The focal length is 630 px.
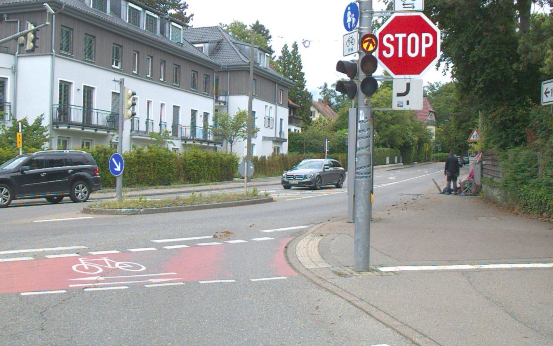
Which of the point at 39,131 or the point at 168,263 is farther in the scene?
the point at 39,131

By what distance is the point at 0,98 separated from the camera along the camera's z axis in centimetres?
3503

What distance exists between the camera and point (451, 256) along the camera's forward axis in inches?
403

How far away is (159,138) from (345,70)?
30618mm

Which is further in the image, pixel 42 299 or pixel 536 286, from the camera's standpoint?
pixel 536 286

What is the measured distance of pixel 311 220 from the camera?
16.1 m

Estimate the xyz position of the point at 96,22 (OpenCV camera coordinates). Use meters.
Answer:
(-11.00, -8.76, 37.91)

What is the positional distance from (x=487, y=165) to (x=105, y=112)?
24105 millimetres

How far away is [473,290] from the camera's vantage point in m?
7.65

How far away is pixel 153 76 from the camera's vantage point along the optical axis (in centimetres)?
4471

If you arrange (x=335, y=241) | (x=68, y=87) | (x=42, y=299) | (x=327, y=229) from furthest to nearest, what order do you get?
(x=68, y=87), (x=327, y=229), (x=335, y=241), (x=42, y=299)

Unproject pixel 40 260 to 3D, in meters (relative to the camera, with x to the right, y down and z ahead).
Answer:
(-3.49, 1.23, 9.21)

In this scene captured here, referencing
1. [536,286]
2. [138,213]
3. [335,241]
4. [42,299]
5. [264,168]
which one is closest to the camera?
[42,299]

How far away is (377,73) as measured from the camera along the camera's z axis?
353 inches

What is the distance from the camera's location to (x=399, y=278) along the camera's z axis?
8.42 meters

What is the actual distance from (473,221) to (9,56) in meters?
29.1

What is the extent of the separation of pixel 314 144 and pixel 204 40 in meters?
15.5

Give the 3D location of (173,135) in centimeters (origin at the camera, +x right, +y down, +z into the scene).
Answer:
(-781, -273, 4736)

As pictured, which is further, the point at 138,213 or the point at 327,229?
the point at 138,213

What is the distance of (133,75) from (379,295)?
123 ft

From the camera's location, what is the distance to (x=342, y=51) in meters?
9.08

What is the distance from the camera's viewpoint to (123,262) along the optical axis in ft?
30.0

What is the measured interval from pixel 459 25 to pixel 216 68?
35.6 meters
